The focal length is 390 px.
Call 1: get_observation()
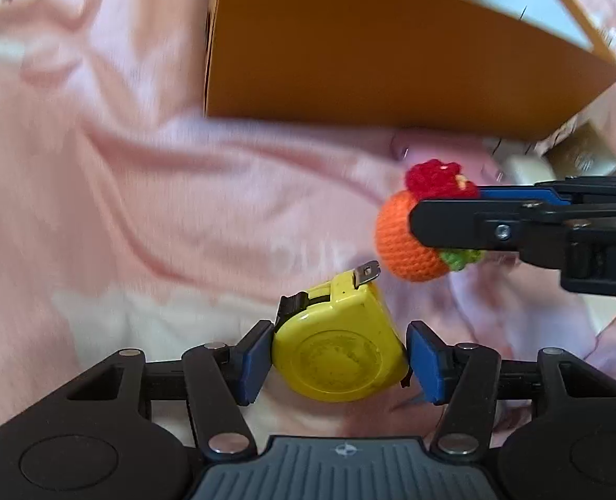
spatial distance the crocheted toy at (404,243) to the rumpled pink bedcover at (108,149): 0.16 meters
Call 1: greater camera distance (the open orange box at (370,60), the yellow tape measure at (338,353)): The open orange box
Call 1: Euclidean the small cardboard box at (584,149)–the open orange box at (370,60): 0.22 meters
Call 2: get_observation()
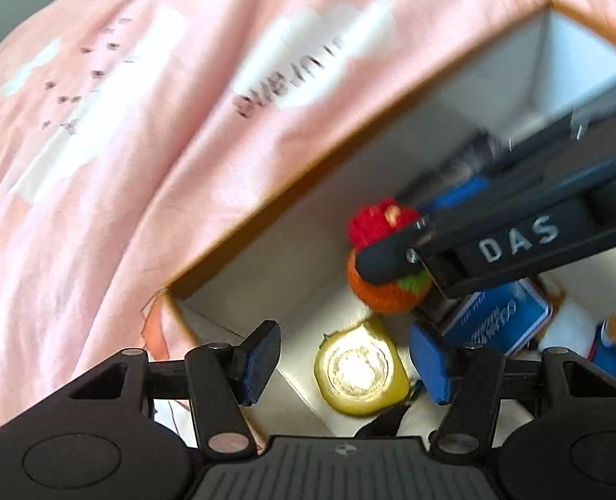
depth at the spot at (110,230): 0.26 meters
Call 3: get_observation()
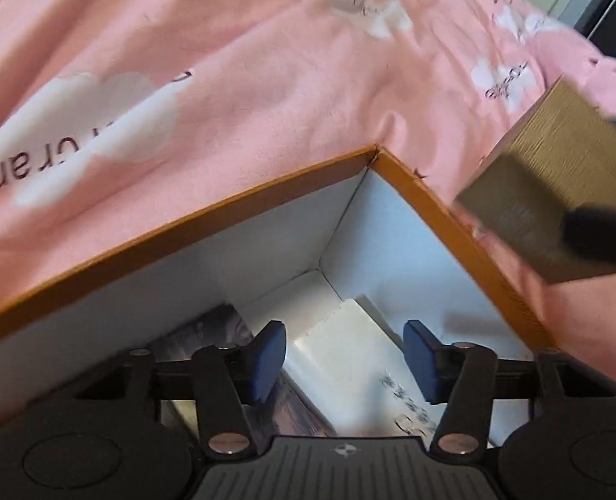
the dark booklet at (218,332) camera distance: 0.20 meters
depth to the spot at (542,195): 0.10 meters
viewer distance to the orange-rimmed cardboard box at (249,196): 0.14 meters
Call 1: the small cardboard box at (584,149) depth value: 0.27 meters
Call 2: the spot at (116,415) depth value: 0.06 meters
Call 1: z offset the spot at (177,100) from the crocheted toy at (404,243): 0.05 meters
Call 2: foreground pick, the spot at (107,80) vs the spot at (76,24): The spot at (107,80)
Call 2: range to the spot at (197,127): 0.28 meters
